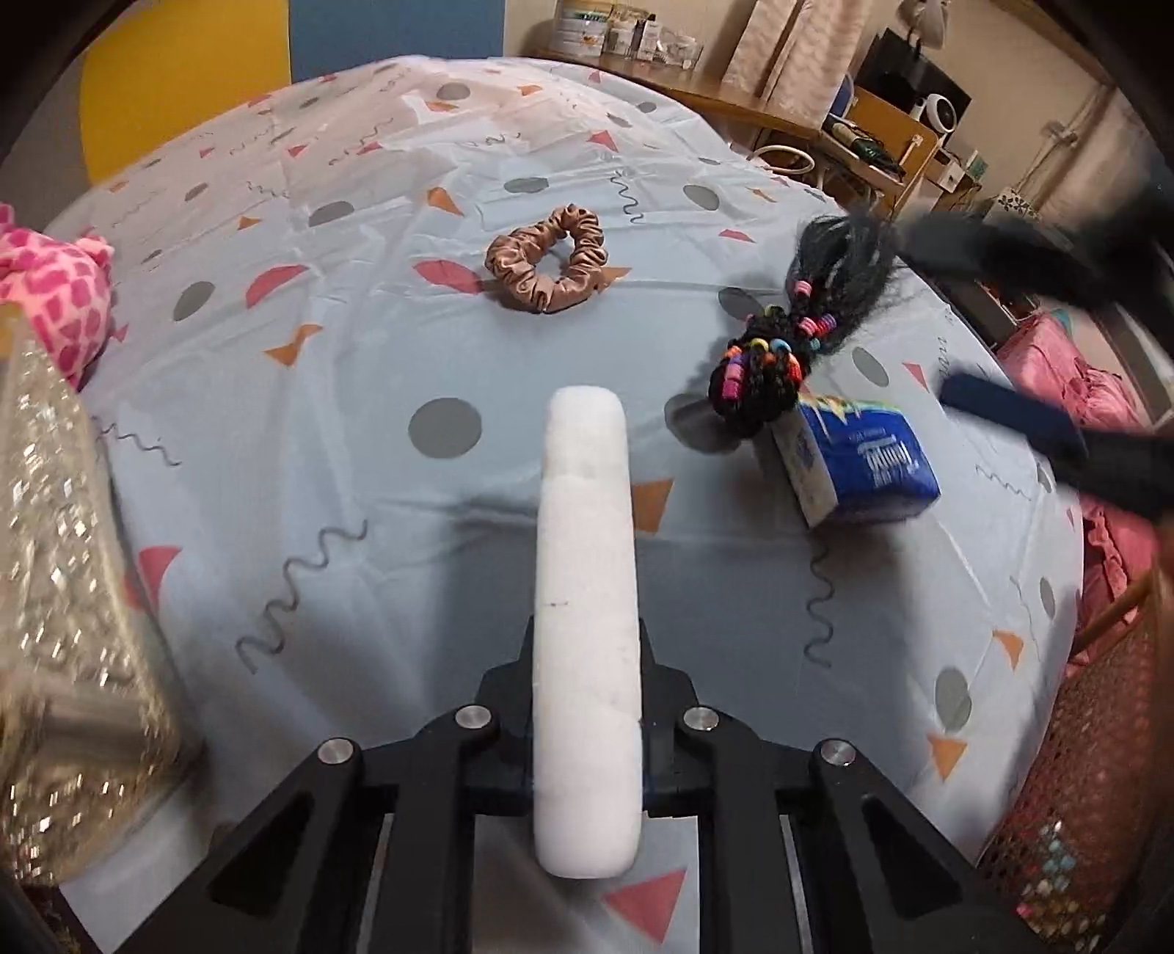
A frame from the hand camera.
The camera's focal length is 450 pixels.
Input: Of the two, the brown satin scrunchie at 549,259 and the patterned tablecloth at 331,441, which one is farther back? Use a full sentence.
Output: From the camera's viewpoint, the farther of the brown satin scrunchie at 549,259 and the patterned tablecloth at 331,441 is the brown satin scrunchie.
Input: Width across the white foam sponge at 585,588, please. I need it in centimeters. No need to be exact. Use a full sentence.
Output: The true width of the white foam sponge at 585,588 is 2 centimeters.
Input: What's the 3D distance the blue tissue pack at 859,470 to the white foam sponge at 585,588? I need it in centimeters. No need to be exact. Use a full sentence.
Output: The segment joining the blue tissue pack at 859,470 and the white foam sponge at 585,588 has a length of 13 centimeters.
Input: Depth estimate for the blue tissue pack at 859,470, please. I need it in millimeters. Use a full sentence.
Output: The distance from the camera to the blue tissue pack at 859,470 is 151 millimeters.
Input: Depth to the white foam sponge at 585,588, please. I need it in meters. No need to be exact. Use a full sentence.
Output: In this image, the depth of the white foam sponge at 585,588 is roughly 0.08 meters.
